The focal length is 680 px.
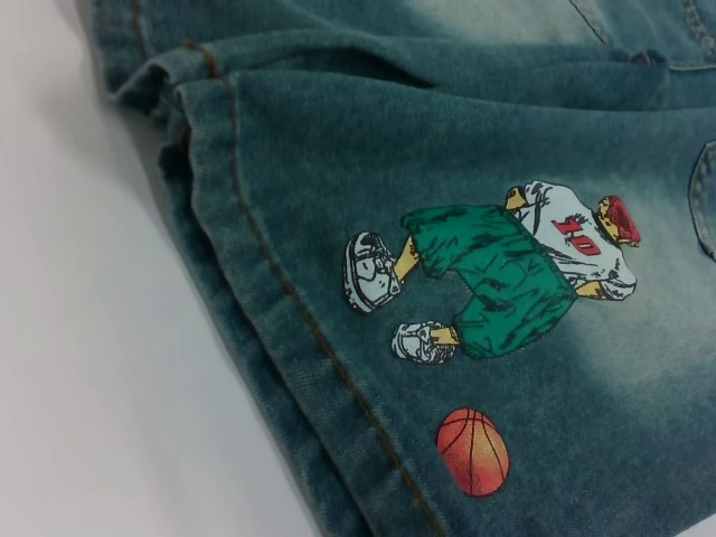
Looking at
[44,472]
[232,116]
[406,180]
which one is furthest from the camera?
[406,180]

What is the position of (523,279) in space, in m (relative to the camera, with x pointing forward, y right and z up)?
(0.255, 0.064, -0.001)

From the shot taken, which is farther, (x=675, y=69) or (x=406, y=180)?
(x=675, y=69)

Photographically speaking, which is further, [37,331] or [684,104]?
[684,104]

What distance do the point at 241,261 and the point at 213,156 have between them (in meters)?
0.032

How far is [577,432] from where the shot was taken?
241 mm

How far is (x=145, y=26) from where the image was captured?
0.696ft

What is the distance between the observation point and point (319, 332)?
0.200m

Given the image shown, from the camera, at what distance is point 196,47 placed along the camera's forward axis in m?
0.200

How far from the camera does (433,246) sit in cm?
24.1

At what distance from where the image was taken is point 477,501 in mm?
208

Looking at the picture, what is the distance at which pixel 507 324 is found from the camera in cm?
24.3

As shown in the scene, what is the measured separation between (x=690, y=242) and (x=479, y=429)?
0.176 metres

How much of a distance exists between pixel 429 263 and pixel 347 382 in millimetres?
60

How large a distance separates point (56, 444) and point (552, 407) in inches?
6.28

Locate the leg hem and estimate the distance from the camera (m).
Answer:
(280, 303), 0.200 m

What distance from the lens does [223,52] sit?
7.98 inches

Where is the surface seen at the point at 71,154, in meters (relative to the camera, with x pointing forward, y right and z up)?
(0.190, -0.077, 0.034)
